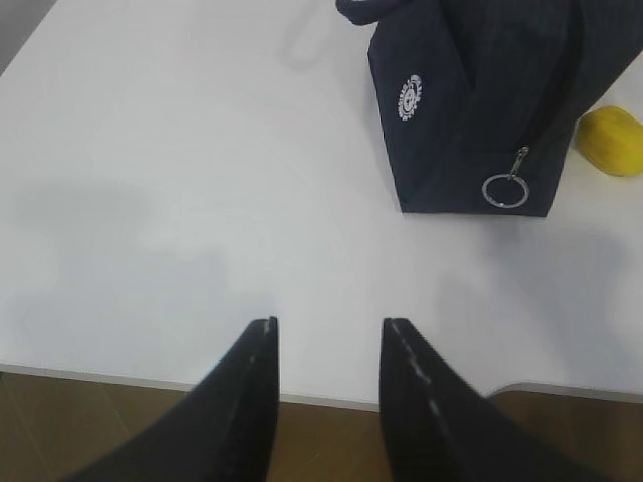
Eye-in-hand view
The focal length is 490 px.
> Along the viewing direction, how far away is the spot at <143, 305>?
32.3 centimeters, roughly.
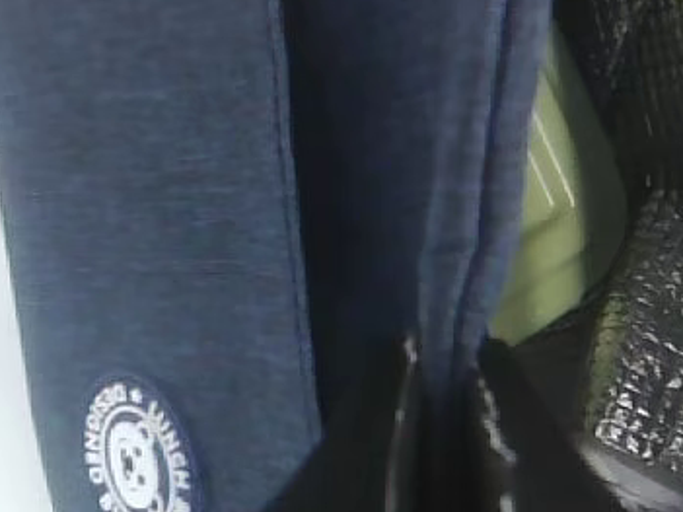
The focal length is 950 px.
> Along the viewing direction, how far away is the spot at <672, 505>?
33.1 centimeters, roughly.
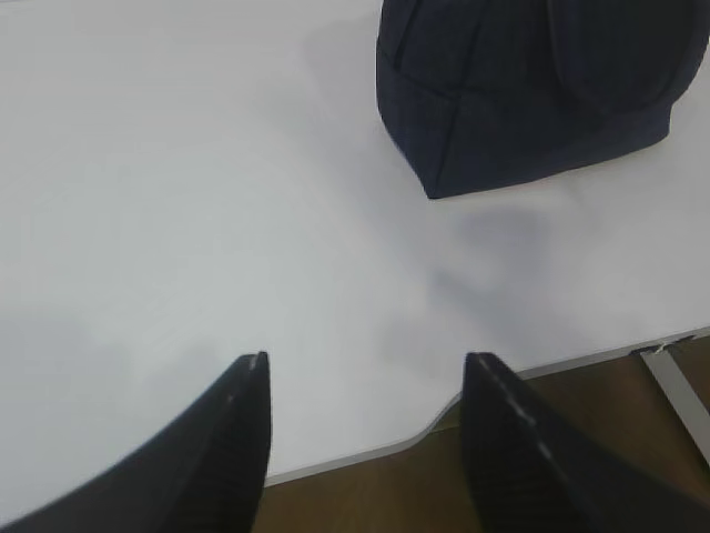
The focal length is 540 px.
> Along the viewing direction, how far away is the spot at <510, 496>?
8.8 centimeters, roughly.
